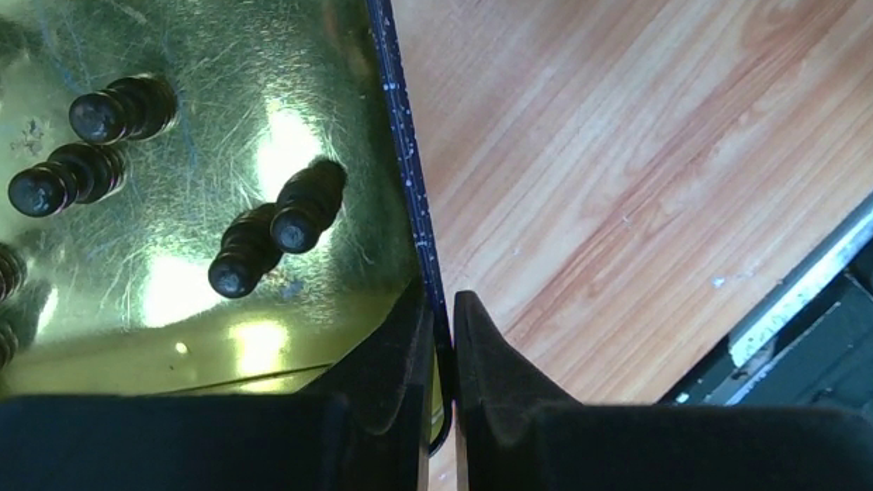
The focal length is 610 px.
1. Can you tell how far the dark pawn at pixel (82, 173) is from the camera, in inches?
roughly 6 in
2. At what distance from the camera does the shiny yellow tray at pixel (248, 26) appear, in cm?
roughly 15 cm
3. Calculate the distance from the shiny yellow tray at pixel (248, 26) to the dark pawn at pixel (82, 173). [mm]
roughly 55 mm
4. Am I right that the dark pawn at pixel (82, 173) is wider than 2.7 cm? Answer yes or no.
no
